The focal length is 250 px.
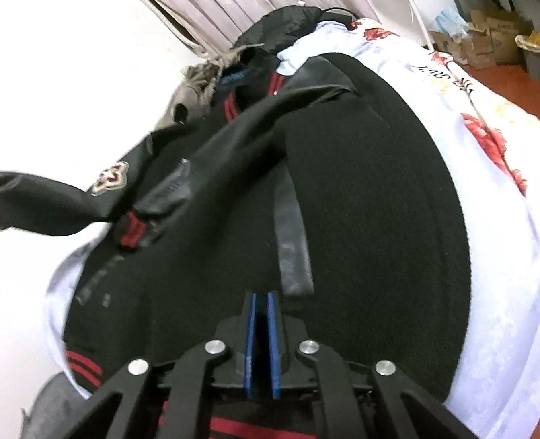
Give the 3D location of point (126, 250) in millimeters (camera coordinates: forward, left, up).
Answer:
(383, 255, -51)

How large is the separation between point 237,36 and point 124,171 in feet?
4.995

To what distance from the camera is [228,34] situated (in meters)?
1.380

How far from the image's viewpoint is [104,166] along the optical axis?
0.829m

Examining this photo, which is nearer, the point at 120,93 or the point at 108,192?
the point at 108,192

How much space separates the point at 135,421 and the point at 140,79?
4.870 feet

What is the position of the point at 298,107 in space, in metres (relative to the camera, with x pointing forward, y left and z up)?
(0.297, -0.037, 0.147)

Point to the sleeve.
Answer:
[40, 204]

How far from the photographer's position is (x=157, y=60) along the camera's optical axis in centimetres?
119.3

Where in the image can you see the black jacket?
[362,212]

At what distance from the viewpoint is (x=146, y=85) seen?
109.3 centimetres

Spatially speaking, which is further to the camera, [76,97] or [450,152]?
[76,97]

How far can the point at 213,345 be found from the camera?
0.073 meters

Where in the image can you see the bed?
(502, 212)

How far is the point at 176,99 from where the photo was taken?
2.072 ft

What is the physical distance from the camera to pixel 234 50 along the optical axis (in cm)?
87.6

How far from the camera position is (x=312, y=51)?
668 millimetres

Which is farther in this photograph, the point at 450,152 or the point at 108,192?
the point at 108,192

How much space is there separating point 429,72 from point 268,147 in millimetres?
474
